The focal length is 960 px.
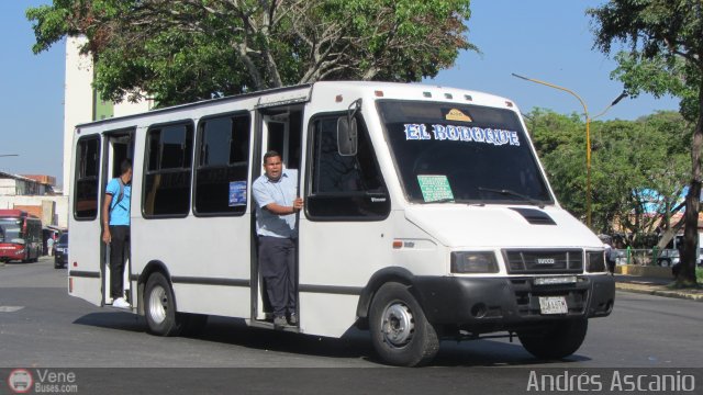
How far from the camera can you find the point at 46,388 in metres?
7.56

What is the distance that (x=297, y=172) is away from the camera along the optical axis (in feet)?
32.4

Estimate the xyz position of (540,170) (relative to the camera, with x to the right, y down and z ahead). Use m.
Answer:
(1.91, -0.27, 9.72)

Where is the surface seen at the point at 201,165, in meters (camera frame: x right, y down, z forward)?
(-1.74, -0.38, 11.22)

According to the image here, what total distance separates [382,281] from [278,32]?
54.5 ft

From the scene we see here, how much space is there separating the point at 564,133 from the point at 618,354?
54288 mm

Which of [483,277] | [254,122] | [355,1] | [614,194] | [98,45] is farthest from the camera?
[614,194]

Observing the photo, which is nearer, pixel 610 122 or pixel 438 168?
pixel 438 168

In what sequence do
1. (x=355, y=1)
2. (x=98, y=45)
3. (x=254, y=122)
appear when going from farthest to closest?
(x=98, y=45)
(x=355, y=1)
(x=254, y=122)

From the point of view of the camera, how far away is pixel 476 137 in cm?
940

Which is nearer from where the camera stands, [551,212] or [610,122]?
[551,212]

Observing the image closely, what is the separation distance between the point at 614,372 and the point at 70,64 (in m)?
65.3

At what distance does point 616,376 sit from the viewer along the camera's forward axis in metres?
8.19

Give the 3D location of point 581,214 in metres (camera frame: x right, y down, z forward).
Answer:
(12.57, 0.93, 52.69)

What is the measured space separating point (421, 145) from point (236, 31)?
519 inches

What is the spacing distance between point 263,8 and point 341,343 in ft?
41.3

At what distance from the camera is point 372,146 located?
8922 mm

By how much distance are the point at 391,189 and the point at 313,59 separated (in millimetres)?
15219

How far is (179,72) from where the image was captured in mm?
24984

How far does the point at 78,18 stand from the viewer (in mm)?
23656

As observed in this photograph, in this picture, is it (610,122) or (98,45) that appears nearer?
(98,45)

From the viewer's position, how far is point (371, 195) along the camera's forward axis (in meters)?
8.91

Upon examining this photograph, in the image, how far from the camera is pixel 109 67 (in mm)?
26359
